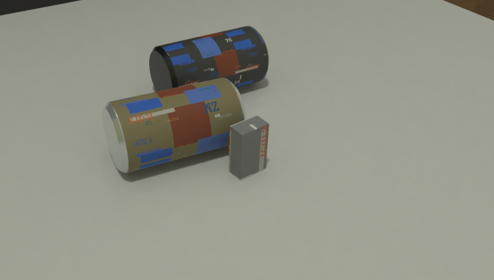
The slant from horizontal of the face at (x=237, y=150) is 90°.
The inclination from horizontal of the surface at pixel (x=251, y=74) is 78°.
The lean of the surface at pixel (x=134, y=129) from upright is 42°.
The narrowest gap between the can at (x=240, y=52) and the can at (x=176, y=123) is 2.4 centimetres.
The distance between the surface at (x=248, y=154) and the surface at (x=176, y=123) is 7.0 centimetres.
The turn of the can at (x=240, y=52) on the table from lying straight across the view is 33°.
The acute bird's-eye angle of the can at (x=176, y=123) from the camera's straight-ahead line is 61°.
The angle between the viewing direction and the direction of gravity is 54°.
